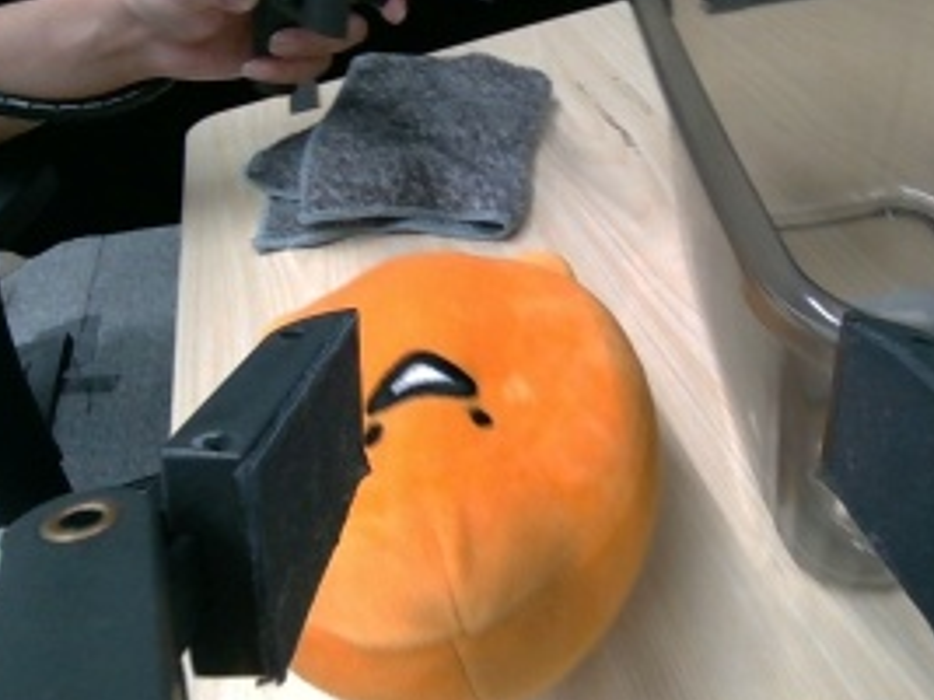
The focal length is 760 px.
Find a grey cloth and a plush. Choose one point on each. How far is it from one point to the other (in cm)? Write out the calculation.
Grey cloth: at (411, 162), depth: about 40.0 cm
Plush: at (491, 547), depth: about 16.1 cm
Offset in the image plane: about 13.6 cm
Depth offset = 40.0 - 16.1 = 23.9 cm
Distance = sqrt(offset in the image plane^2 + depth offset^2) = sqrt(13.6^2 + 23.9^2) = 27.5 cm
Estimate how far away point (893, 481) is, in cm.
8.6
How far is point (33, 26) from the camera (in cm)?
38.3
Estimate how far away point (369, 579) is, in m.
0.160
